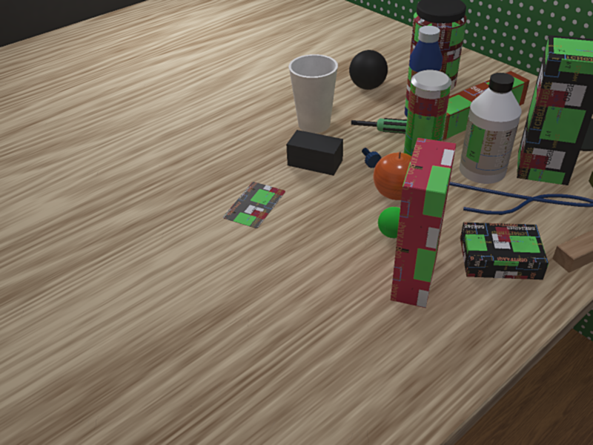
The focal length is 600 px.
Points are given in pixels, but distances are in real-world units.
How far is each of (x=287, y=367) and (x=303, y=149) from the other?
34.5 centimetres

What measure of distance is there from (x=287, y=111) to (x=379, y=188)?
0.28 meters

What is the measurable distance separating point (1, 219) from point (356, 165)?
504mm

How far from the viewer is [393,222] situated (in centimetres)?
73.5

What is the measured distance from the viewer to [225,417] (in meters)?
0.58

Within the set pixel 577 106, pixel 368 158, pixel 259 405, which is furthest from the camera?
pixel 368 158

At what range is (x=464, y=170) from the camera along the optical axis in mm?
847

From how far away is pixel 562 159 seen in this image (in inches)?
31.67

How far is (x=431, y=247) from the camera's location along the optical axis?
24.12 inches

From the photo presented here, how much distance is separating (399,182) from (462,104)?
222 millimetres

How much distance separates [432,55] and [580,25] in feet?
1.42

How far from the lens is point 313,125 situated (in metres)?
0.94

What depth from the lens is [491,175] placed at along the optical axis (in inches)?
32.60

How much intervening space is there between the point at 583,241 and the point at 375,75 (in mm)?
447

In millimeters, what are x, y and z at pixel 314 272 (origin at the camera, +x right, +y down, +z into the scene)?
(22, 61, 723)

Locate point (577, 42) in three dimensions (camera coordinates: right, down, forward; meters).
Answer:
(0.354, -0.226, 0.748)

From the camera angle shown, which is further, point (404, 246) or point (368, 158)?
point (368, 158)

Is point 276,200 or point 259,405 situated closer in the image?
point 259,405

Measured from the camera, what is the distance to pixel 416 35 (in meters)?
0.97

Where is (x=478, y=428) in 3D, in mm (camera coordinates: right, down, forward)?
(401, 453, 1311)

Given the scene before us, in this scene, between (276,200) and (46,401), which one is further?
(276,200)

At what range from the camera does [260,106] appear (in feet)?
3.33

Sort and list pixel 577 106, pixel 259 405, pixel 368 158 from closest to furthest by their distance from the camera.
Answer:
pixel 259 405
pixel 577 106
pixel 368 158
